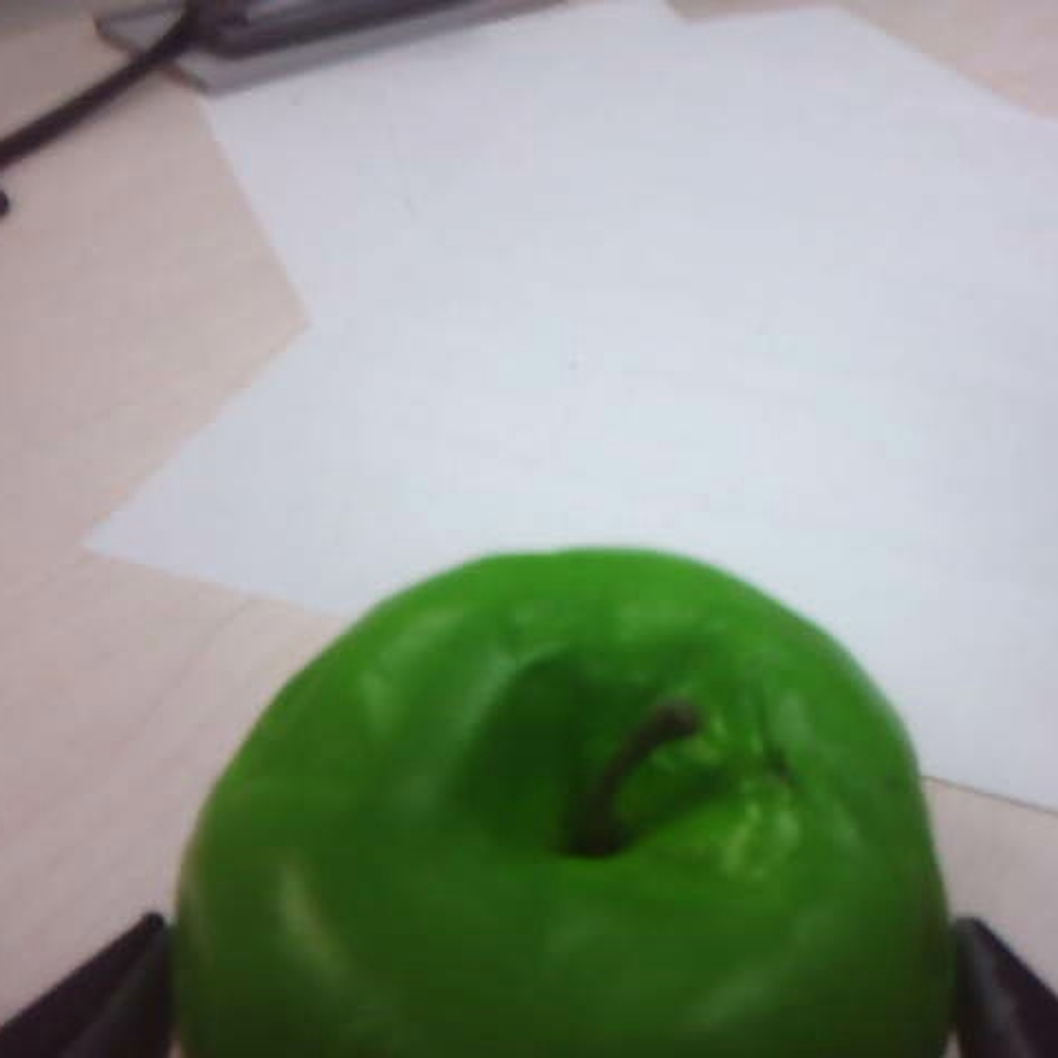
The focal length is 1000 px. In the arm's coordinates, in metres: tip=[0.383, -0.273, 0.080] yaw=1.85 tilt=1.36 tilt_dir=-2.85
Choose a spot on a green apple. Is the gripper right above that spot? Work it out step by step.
Green apple: at (565, 827)
Where the gripper would land: (560, 932)
Error right in the image ≈ 0.000 m
Error up in the image ≈ 0.007 m
Image right, in the arm's axes = (cos(yaw), sin(yaw)) = (cos(1.85), sin(1.85)) = (-0.276, 0.961)
Image up, in the arm's axes = (-sin(yaw), cos(yaw)) = (-0.961, -0.276)
Move = error right × image right + error up × image up = 0.000 × (-0.276, 0.961) + 0.007 × (-0.961, -0.276) = (-0.007, -0.002) m
Goal = tip + move = (0.383, -0.273) + (-0.007, -0.002) = (0.376, -0.275) m
Distance to move = √((-0.007)² + (-0.002)²) = 0.007 m
Lined up (within 0.02 m)? 0.007 < 0.02, so yes
